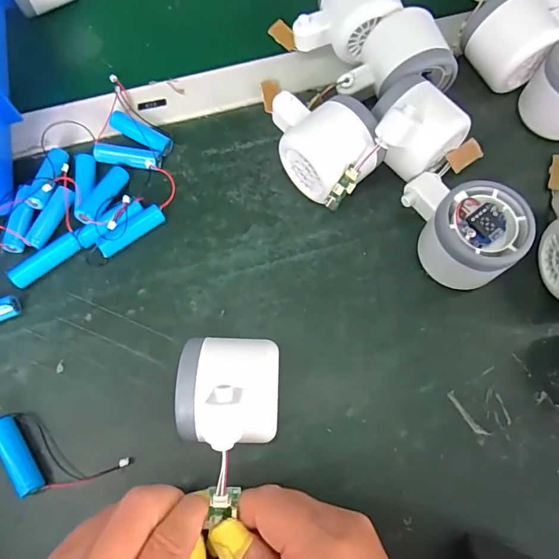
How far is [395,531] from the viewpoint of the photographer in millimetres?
262

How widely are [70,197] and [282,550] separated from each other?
26.7 cm

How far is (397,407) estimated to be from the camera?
0.937 feet

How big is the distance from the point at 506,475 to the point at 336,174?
21.6 cm

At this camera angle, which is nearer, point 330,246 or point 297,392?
point 297,392

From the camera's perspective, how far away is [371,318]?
0.31m

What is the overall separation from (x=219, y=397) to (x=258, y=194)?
17.5 cm

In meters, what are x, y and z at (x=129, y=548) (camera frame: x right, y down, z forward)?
(-0.064, 0.114, 0.187)

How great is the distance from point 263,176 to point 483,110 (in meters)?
0.19

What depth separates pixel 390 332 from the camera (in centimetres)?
30.3

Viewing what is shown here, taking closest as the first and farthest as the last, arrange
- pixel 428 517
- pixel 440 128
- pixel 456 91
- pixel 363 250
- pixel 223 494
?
pixel 223 494, pixel 428 517, pixel 440 128, pixel 363 250, pixel 456 91

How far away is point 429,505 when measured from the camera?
0.27 m

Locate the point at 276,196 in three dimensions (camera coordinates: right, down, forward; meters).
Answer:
(-0.002, -0.064, 0.338)

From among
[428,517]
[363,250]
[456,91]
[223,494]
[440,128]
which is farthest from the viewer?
[456,91]

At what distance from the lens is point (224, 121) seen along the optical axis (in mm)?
357

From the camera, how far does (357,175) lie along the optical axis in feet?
0.97

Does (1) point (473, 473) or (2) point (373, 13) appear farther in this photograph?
(2) point (373, 13)

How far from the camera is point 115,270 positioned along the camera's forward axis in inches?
12.41

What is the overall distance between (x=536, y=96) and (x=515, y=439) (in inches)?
10.24

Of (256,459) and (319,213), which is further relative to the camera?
(319,213)

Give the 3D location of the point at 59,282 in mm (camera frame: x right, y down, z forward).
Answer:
(-156, 2, 313)

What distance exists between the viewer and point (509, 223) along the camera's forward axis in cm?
27.7

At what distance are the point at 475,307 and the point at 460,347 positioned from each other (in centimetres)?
3.1
